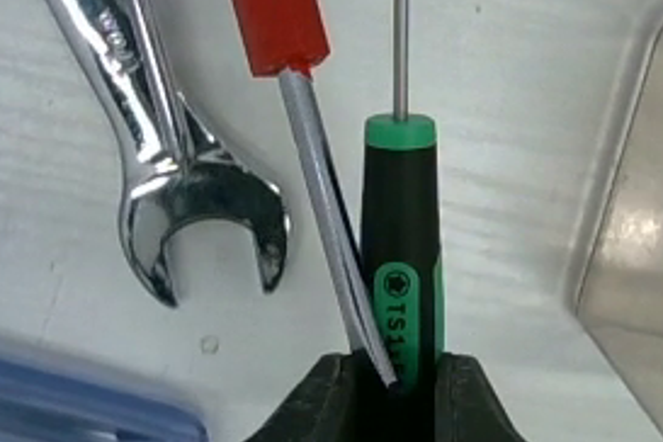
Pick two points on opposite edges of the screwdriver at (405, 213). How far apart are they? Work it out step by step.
Real size ≈ 1.1 cm
Edges: (363, 213), (438, 213)
Size in pixels = 438 - 363 = 75 px
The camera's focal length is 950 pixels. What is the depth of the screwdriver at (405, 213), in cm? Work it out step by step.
Depth = focal length · real size / size in pixels = 950 · 1.1 / 75 = 13.9 cm
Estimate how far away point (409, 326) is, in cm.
13.7
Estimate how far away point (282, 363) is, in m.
0.208
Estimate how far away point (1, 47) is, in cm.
17.3
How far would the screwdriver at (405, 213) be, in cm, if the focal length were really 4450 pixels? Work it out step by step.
Depth = focal length · real size / size in pixels = 4450 · 1.1 / 75 = 65.3 cm
